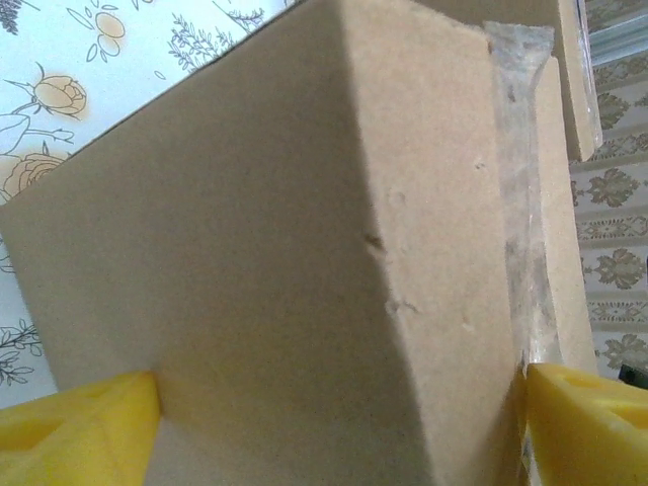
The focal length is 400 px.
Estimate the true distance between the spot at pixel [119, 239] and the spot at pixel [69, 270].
3.6 cm
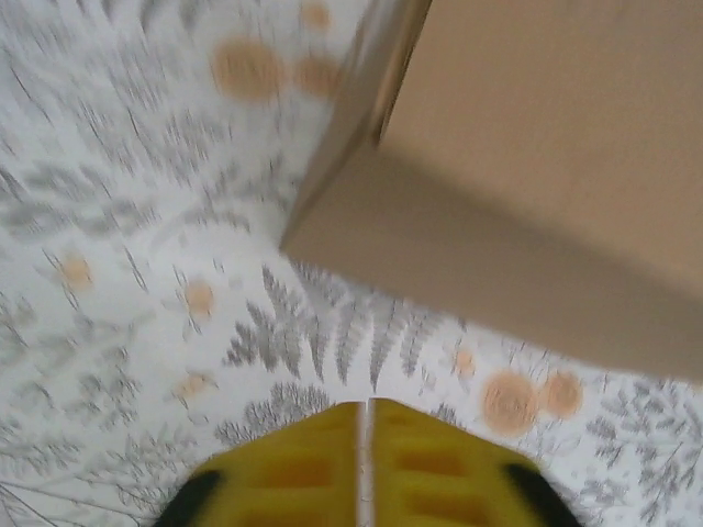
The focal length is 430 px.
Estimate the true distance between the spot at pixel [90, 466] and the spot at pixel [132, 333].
6.2 cm
